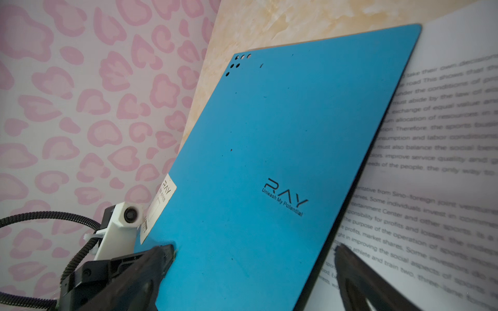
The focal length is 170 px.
distance gripper fingertips→the page at x=419, y=226?
(A) 234 mm
(B) 111 mm
(C) 339 mm
(D) 161 mm
Answer:
(B) 111 mm
